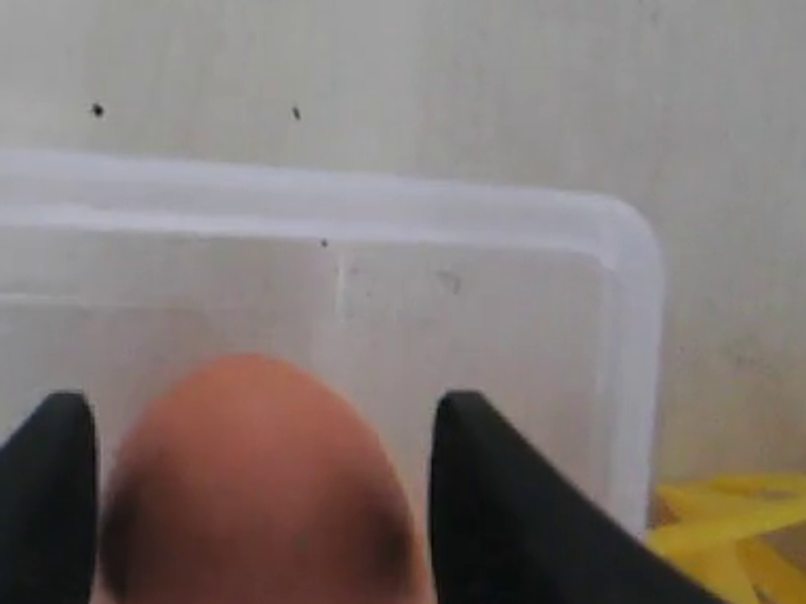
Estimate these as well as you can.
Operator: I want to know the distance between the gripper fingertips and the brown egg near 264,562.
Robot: It's 0.013 m.
